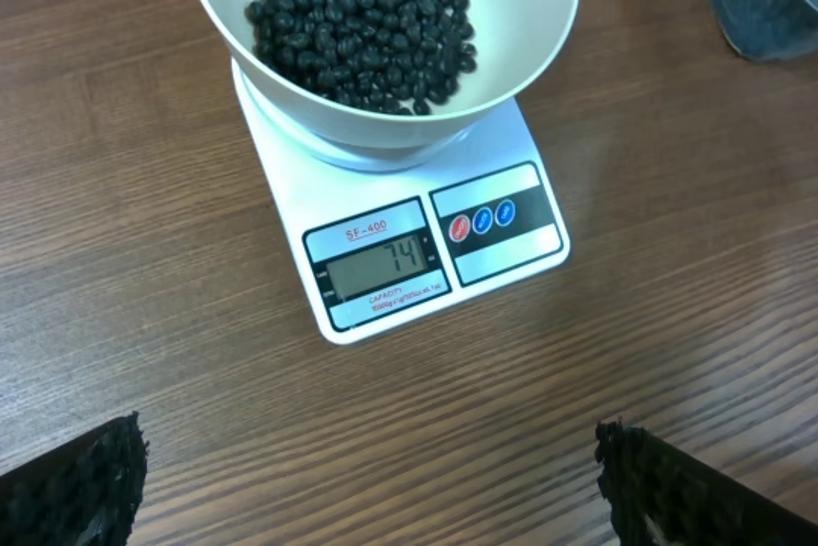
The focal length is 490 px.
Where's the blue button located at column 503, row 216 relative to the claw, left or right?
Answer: Right
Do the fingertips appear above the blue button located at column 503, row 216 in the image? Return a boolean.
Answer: False
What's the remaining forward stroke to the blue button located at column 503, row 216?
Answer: 19 centimeters
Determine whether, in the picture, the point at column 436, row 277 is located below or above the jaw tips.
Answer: Above
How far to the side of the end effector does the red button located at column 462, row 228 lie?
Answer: 4 centimeters to the right
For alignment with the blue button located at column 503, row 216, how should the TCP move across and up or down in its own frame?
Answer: 7 centimeters to the right, 2 centimeters down
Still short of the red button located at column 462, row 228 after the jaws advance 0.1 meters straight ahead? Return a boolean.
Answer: True
